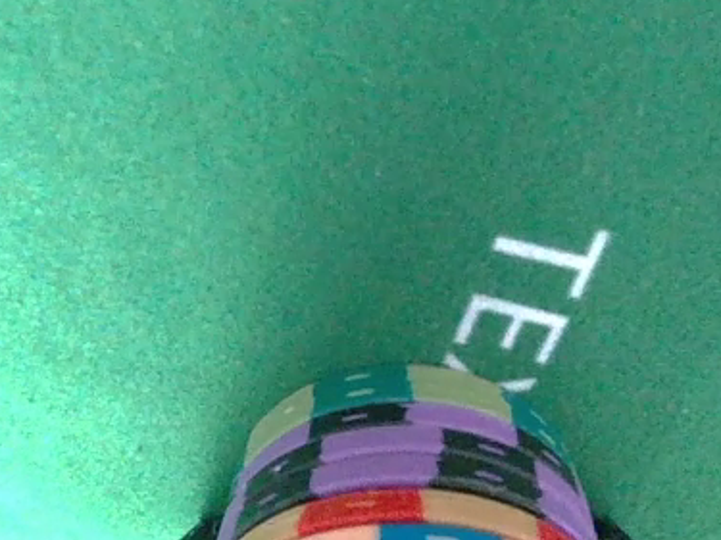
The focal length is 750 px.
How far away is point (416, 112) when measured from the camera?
65 millimetres

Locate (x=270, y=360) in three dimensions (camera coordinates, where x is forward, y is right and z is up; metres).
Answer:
(0.079, -0.009, -0.009)

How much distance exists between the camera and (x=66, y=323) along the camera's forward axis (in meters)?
0.078

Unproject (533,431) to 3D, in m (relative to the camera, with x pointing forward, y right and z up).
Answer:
(0.077, 0.018, -0.017)

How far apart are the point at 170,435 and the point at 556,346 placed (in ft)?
0.144

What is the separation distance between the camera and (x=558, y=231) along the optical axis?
0.228 ft

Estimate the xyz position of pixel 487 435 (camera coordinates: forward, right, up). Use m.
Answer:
(0.071, 0.012, -0.016)

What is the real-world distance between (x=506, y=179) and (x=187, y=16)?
0.099 ft

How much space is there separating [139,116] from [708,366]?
61 millimetres

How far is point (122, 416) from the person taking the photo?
0.084 m

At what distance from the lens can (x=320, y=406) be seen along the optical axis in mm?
76

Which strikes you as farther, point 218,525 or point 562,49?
point 218,525

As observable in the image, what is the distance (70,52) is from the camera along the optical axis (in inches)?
2.51

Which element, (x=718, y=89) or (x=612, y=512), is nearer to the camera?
(x=718, y=89)

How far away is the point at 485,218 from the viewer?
6.9 cm

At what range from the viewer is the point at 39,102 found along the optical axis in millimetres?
66

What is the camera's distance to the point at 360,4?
0.198ft
